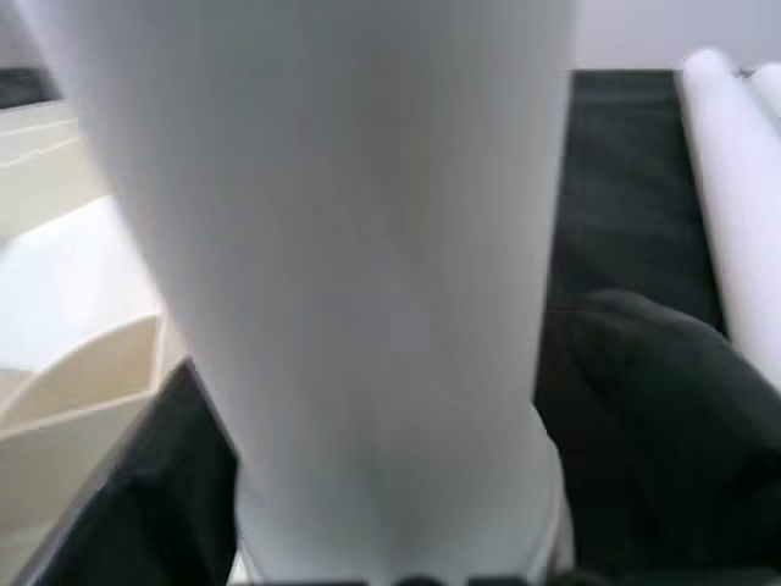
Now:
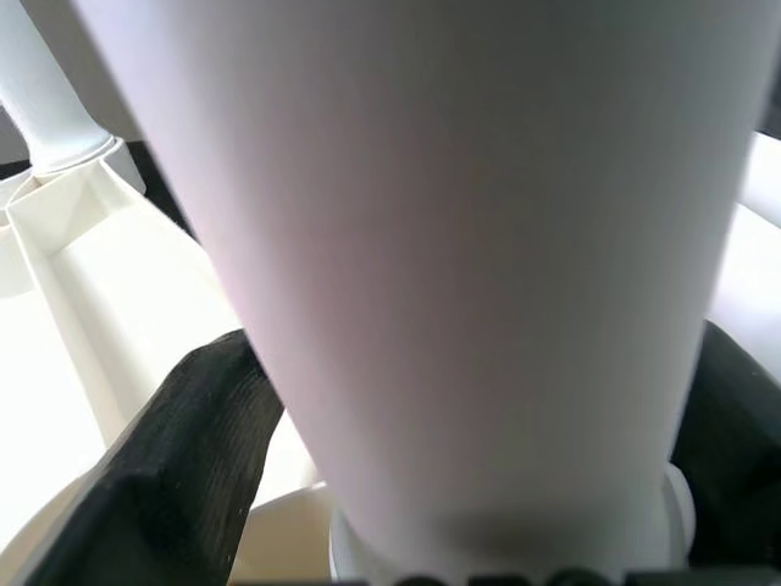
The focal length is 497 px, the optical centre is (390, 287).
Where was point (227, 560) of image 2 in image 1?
on the gripper
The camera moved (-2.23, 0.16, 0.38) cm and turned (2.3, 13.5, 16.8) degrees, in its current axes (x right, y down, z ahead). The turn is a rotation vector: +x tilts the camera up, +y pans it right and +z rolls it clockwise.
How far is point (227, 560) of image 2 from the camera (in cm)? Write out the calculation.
In image 1: it moves with the camera, so can't triangulate
Depth ≈ 6.6 cm
